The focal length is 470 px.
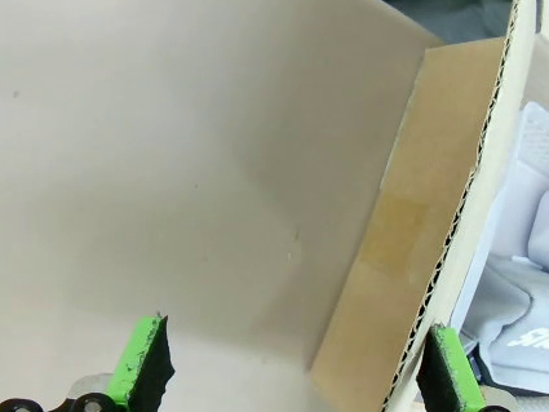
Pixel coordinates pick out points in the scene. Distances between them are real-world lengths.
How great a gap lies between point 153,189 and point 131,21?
0.328ft

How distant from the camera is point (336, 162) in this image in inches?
12.11

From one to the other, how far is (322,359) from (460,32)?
0.864ft

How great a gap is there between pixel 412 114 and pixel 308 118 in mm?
78

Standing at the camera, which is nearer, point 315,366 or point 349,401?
point 349,401

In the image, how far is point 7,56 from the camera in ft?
0.740

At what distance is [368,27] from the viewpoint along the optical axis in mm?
302

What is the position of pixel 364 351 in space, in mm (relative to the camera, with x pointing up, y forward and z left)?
(-88, 271, -55)

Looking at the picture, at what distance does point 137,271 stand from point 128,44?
0.134 metres

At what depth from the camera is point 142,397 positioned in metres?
0.110

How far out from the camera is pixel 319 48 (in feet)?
0.957

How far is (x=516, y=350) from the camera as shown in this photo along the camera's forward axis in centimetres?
29.7

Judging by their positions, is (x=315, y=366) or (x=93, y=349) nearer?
(x=93, y=349)

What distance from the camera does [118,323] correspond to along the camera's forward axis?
27.2 cm

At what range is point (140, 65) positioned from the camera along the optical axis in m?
0.254

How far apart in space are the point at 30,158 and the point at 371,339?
0.739 feet

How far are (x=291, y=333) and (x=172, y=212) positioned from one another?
0.389ft

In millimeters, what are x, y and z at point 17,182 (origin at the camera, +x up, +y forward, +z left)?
(14, 239, 146)

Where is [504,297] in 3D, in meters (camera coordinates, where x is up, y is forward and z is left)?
(-0.063, 0.295, -0.160)

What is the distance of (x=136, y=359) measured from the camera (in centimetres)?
11.6
